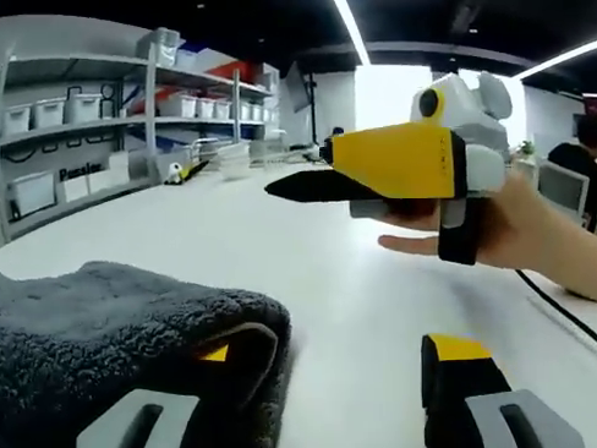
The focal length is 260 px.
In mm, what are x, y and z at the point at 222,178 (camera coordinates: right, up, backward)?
(-317, 187, -1028)

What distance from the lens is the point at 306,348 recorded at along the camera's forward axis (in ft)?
0.48

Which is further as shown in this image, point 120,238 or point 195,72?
point 195,72

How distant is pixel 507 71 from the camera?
12.549 feet

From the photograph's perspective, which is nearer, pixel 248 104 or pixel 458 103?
pixel 458 103

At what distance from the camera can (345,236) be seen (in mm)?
323

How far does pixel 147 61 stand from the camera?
1.75 metres

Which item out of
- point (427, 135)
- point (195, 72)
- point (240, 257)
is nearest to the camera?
point (427, 135)

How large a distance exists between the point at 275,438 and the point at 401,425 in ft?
0.19

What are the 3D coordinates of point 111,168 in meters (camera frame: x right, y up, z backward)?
(-1.681, 0.486, -1.839)

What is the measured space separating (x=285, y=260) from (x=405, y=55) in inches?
246.02

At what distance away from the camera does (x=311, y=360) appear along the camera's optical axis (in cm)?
13.6

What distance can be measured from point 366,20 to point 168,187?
14.658ft

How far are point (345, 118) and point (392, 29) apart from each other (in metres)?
2.51

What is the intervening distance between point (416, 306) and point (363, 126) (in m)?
6.21

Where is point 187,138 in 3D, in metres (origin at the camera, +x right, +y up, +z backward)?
(-1.582, 1.179, -3.292)

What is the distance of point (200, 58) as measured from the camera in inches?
126.79

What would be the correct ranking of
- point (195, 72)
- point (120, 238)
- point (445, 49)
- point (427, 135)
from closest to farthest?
point (427, 135) < point (120, 238) < point (195, 72) < point (445, 49)

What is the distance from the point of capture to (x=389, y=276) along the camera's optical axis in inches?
8.69

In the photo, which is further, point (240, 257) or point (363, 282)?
point (240, 257)

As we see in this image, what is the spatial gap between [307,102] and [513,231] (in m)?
2.08

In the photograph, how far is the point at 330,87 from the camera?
5.74 metres

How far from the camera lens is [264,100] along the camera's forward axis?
15.331 feet
